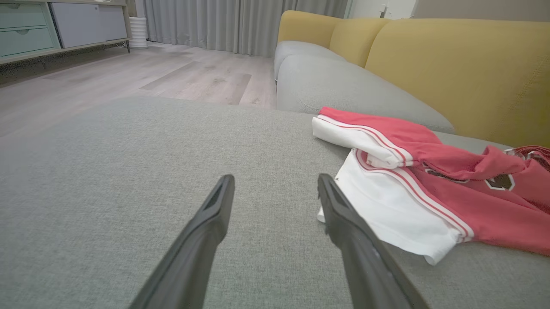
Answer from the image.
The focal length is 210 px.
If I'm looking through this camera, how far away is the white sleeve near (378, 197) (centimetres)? The distance between the lens and the white sleeve near (378, 197) is 21.4 centimetres.
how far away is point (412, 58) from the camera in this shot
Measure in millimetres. The distance from the camera to point (412, 58) is 991 millimetres.
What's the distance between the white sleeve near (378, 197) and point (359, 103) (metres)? From the white sleeve near (378, 197) to point (359, 103) it is 0.515 metres.
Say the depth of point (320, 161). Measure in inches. Relative to the camera, point (320, 161) sits at a depth of 10.9 inches.
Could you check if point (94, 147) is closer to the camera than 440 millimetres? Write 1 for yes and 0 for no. 1
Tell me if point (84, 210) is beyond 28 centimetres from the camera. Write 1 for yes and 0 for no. 0
